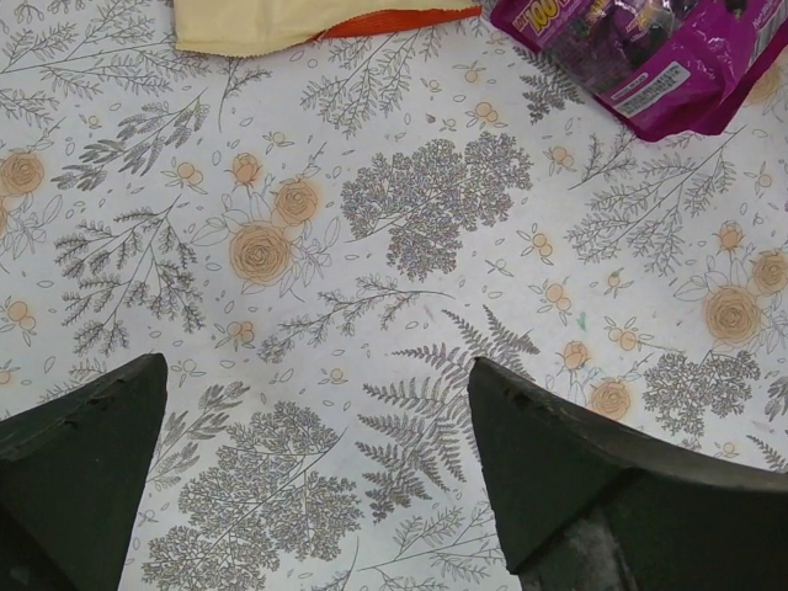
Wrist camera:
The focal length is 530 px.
Looking at the image, how far left or right of the fingertips is the purple pouch at column 659, row 51, in cm? Answer in JSON. Positive means left.
Answer:
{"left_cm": -19.5}
find the forward offset of the purple pouch at column 659, row 51 from the fingertips along the tool axis
In cm, please. Answer in JSON.
Answer:
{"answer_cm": 22.1}
